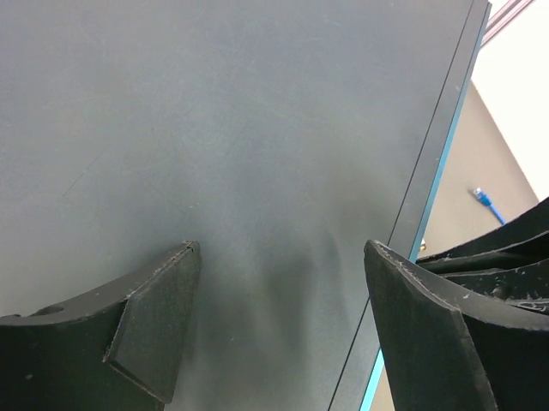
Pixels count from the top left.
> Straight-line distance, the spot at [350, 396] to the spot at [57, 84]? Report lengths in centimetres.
roughly 20.0 cm
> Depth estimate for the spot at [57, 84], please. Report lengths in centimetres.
roughly 15.3 cm
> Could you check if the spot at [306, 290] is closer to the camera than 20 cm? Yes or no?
yes
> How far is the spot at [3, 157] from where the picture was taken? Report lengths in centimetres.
roughly 13.7 cm
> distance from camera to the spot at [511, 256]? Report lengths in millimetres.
roughly 172 mm
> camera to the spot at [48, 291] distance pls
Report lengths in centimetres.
roughly 12.9 cm
